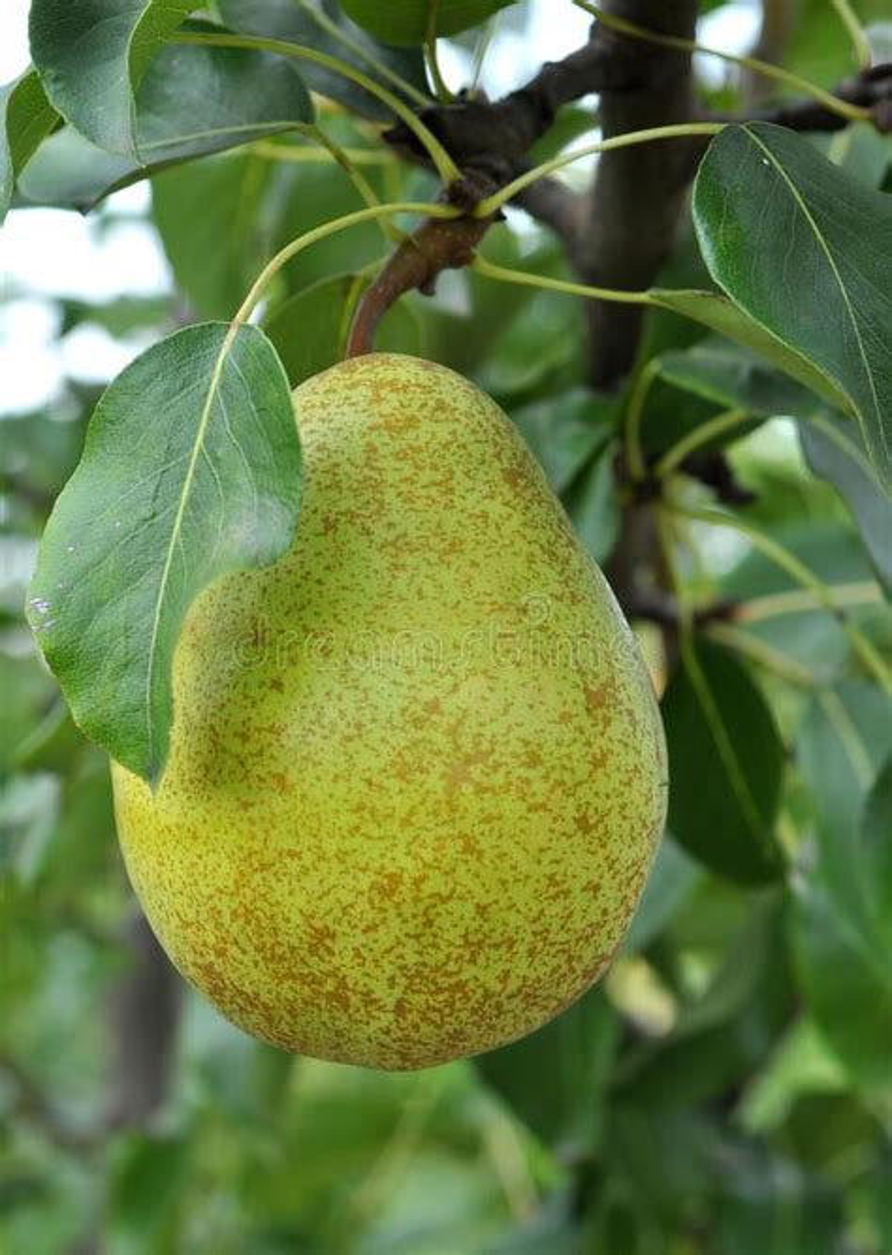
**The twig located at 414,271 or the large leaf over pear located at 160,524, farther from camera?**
Of the twig located at 414,271 and the large leaf over pear located at 160,524, the one with the larger depth is the twig.

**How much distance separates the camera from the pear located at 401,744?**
The distance between the lens and the pear located at 401,744 is 12.9 in.

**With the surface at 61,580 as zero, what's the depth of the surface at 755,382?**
Measured from the camera, the surface at 755,382 sits behind the surface at 61,580 by 3.9 in.

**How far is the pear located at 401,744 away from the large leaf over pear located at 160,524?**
The large leaf over pear located at 160,524 lies at a distance from the pear located at 401,744 of about 1.8 in.

